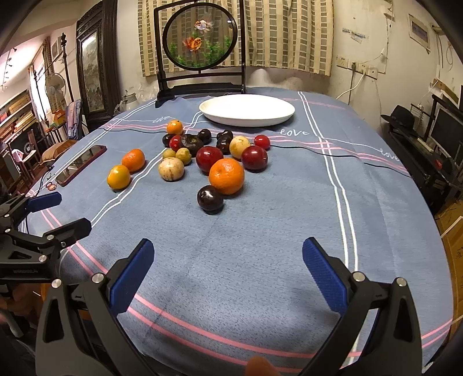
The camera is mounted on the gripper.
> Compute the depth of the white oval plate in camera coordinates.
48.0 cm.
> Compute the depth of the orange at (227, 173) in camera coordinates.
21.0 cm.
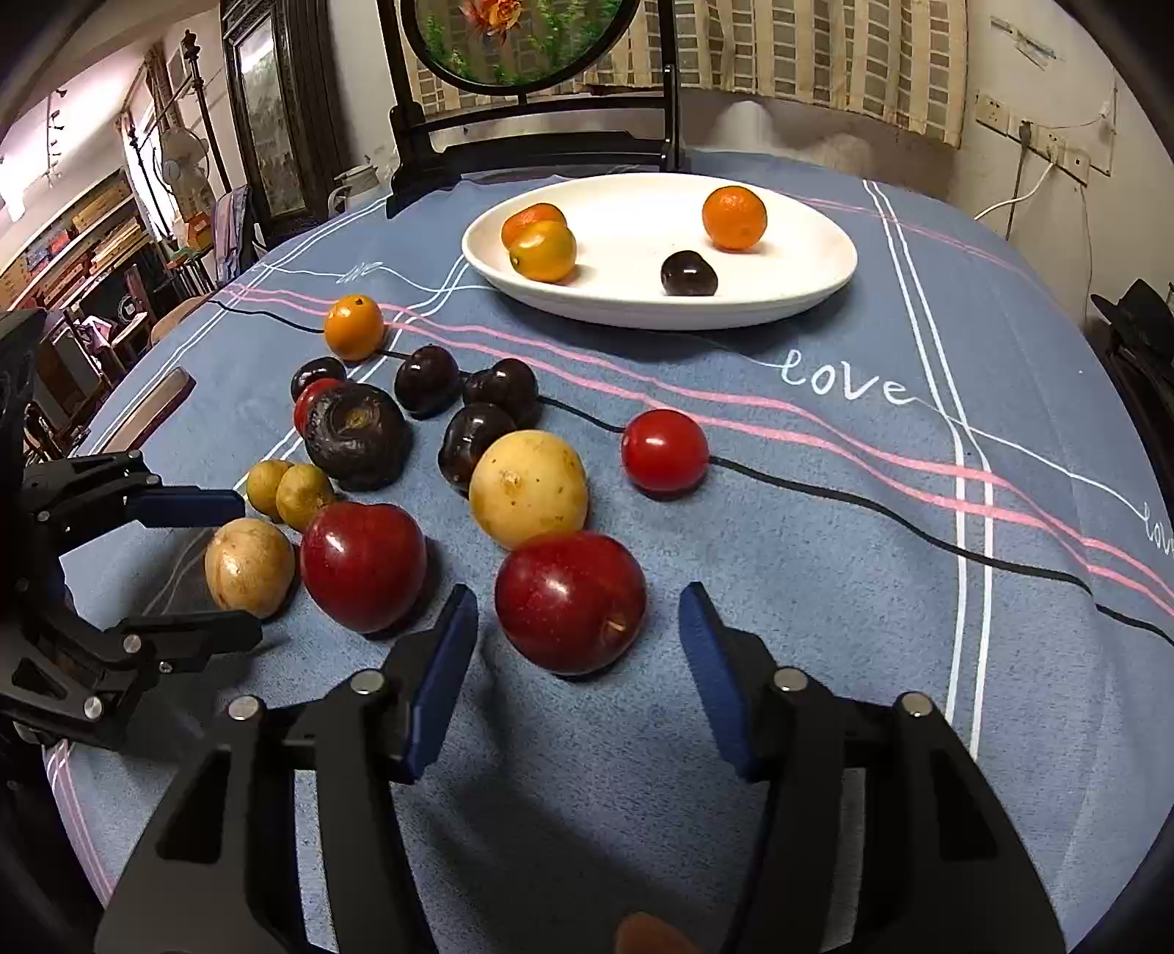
> Compute the depth of the orange at (731, 213) in camera coordinates.
24.8 cm.
> Compute the depth of the pale yellow fruit at (527, 488) in camera coordinates.
12.5 cm.
